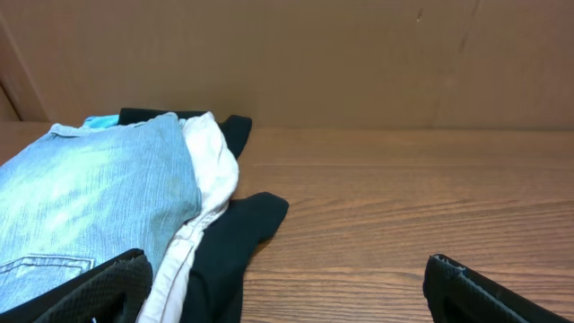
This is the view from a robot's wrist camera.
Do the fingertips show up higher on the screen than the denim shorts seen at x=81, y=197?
No.
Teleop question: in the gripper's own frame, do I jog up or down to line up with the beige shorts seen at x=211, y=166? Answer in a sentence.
It's down in the gripper's frame.
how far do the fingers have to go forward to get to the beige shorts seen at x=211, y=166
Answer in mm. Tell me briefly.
Approx. 259 millimeters.
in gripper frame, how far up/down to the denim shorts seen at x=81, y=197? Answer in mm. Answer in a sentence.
Go 80 millimeters down.
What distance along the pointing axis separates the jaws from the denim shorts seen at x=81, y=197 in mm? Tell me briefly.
Something like 162 millimeters.
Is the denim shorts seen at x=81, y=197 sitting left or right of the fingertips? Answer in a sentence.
Pretty sure it's left.
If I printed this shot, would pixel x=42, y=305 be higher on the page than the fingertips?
No.
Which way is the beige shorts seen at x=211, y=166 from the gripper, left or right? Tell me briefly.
Left, that's it.
